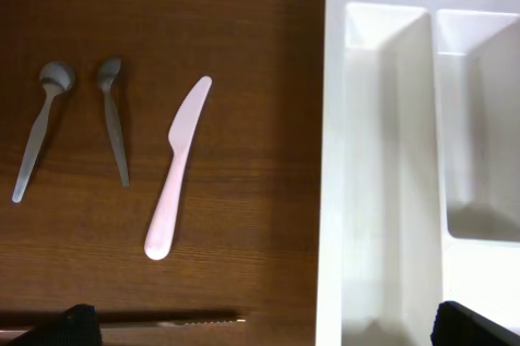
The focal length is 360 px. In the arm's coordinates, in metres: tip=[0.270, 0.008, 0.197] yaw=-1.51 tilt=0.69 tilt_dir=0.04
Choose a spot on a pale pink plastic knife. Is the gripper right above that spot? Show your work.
Pale pink plastic knife: pixel (160, 236)
Spot straight below the gripper: (262, 294)
Offset right in the image ≈ -0.086 m
Offset up in the image ≈ 0.046 m
Image right, in the arm's axes = (cos(yaw), sin(yaw)) = (cos(-1.51), sin(-1.51)) = (0.061, -0.998)
Image up, in the arm's axes = (-sin(yaw), cos(yaw)) = (0.998, 0.061)
Move = offset right · image right + offset up · image up = -0.086 · (0.061, -0.998) + 0.046 · (0.998, 0.061) = (0.041, 0.089) m
Goal = tip + move = (0.270, 0.008) + (0.041, 0.089) = (0.311, 0.097) m
Distance to move = √(0.041² + 0.089²) = 0.098 m
Lined up (within 0.02 m)? 0.098 ≥ 0.02, so no
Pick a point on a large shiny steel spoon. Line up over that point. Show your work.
Large shiny steel spoon: pixel (57, 76)
Spot straight below the gripper: (262, 294)
Offset right in the image ≈ -0.192 m
Offset up in the image ≈ 0.191 m
Image right, in the arm's axes = (cos(yaw), sin(yaw)) = (cos(-1.51), sin(-1.51)) = (0.061, -0.998)
Image up, in the arm's axes = (-sin(yaw), cos(yaw)) = (0.998, 0.061)
Move = offset right · image right + offset up · image up = -0.192 · (0.061, -0.998) + 0.191 · (0.998, 0.061) = (0.179, 0.203) m
Goal = tip + move = (0.270, 0.008) + (0.179, 0.203) = (0.449, 0.211) m
Distance to move = √(0.179² + 0.203²) = 0.271 m
Lined up to begin with (within 0.02 m)? 0.271 ≥ 0.02, so no
